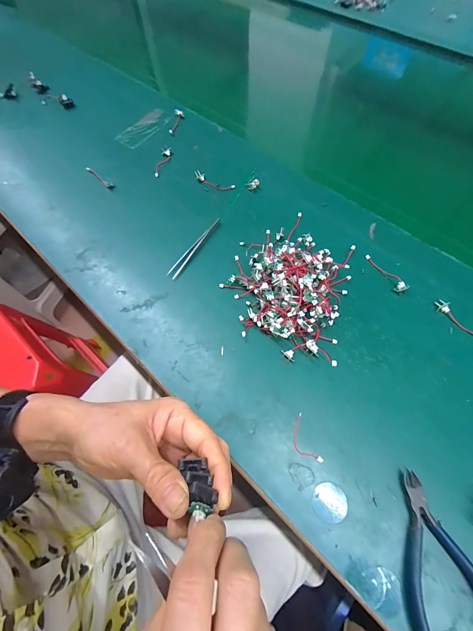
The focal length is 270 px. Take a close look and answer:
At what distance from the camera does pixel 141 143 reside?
46.2cm

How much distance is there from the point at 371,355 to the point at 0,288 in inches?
47.97

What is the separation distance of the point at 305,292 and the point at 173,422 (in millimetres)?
180

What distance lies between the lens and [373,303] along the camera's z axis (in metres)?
0.32

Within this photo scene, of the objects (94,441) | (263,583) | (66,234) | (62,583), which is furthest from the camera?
(263,583)

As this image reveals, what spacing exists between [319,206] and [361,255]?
0.10 metres

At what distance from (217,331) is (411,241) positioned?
280 mm

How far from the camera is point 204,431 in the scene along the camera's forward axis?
209 millimetres

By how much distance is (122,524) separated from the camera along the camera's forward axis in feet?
1.00

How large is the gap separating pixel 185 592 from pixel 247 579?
0.094 feet

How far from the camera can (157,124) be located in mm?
475

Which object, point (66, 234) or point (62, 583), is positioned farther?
point (66, 234)

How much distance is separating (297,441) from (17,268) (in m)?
1.57

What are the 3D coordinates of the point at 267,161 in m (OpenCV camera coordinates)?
(0.049, -0.244, 0.431)

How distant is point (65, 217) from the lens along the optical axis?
0.40 m

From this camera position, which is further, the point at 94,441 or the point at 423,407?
the point at 423,407

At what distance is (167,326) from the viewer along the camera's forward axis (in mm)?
308

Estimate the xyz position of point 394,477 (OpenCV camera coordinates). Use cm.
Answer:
(13.7, 14.0, 23.7)

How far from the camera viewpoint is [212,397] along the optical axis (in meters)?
0.27

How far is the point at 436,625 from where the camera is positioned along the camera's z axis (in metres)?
0.20

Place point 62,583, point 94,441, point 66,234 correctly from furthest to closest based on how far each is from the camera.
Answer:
1. point 66,234
2. point 62,583
3. point 94,441

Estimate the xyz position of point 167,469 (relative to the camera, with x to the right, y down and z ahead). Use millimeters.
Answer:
(-47, 104, 185)

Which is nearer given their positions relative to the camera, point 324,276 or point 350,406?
point 350,406
